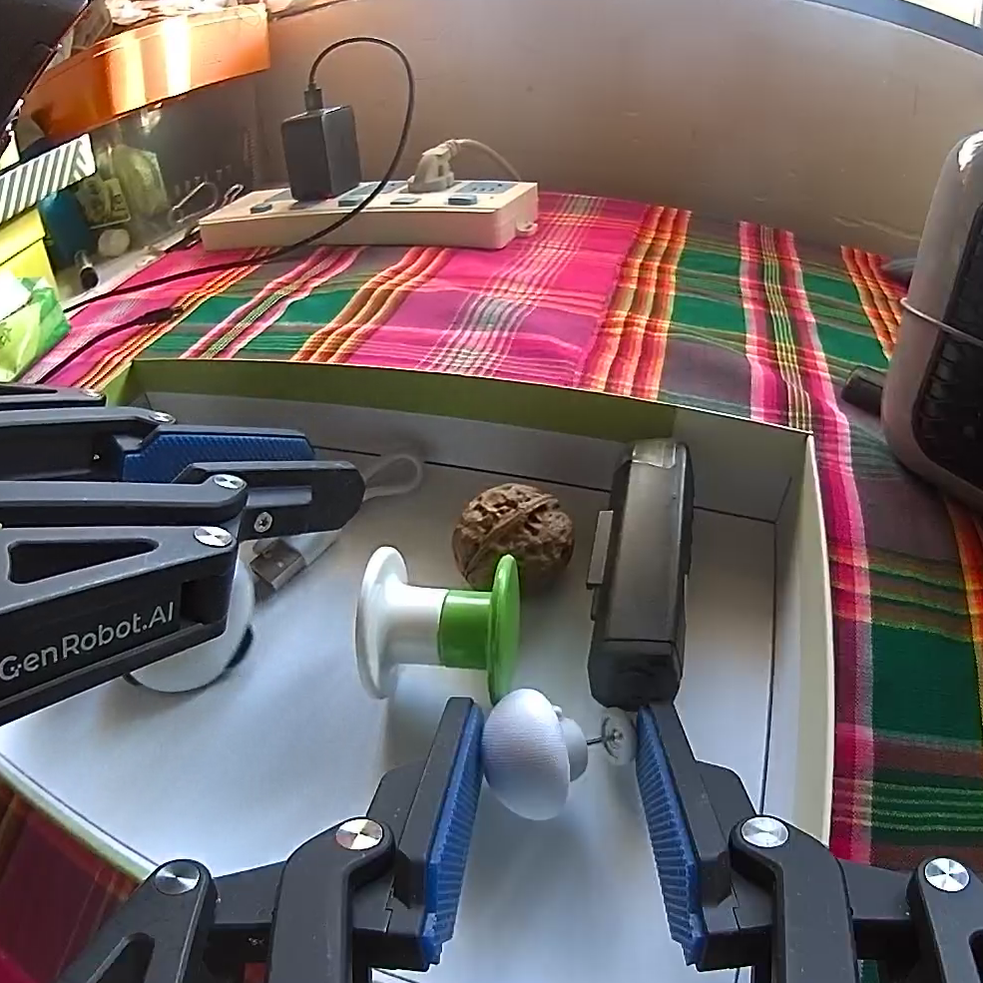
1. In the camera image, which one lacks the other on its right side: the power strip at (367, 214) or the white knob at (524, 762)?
the white knob
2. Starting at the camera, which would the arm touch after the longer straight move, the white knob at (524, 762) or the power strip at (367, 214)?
the power strip
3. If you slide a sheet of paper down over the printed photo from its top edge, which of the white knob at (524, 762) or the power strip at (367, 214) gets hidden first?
the power strip
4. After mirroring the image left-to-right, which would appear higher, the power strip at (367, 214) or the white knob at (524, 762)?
the power strip
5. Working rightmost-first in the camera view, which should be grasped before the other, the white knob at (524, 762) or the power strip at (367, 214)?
the white knob
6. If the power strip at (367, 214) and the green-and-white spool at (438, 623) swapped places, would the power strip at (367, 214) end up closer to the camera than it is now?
yes
